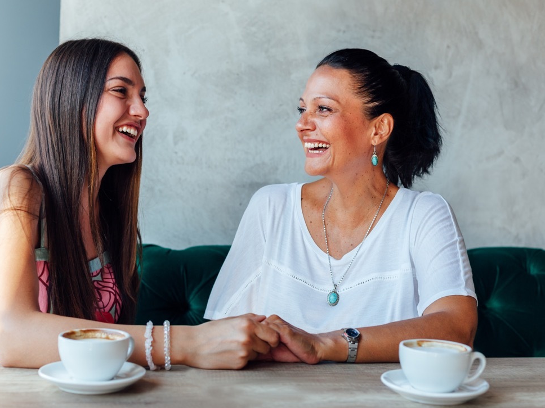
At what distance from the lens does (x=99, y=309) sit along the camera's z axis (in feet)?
4.75

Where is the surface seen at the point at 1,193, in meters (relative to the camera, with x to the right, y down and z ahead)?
(-0.55, -0.02, 1.26)

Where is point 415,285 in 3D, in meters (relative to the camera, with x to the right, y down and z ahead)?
(0.38, 0.22, 1.69)

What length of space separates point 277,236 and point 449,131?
2.71 ft

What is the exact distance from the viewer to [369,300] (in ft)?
5.53

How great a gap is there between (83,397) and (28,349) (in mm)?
220

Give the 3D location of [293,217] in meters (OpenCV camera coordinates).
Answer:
(0.06, 0.04, 1.85)

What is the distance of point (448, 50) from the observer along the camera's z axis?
2251 mm

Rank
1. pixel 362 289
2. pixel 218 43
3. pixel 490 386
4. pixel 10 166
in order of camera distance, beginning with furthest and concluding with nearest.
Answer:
pixel 218 43, pixel 362 289, pixel 10 166, pixel 490 386

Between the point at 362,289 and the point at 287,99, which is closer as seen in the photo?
the point at 362,289

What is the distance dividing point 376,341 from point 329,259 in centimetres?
53

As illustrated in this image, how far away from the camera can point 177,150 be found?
2.14 m

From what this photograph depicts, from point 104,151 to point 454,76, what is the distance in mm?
1324

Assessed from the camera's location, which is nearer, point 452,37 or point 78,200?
point 78,200

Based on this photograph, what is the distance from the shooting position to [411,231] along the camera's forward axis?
1721 millimetres

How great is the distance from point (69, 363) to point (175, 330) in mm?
244

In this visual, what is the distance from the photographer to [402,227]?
68.7 inches

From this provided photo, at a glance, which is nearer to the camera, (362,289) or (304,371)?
(304,371)

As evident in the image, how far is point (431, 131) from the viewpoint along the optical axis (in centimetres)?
198

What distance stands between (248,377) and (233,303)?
0.72 m

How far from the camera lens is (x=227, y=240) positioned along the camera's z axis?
2204 millimetres

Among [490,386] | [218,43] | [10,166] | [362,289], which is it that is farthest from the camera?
[218,43]

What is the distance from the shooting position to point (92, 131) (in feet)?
4.80
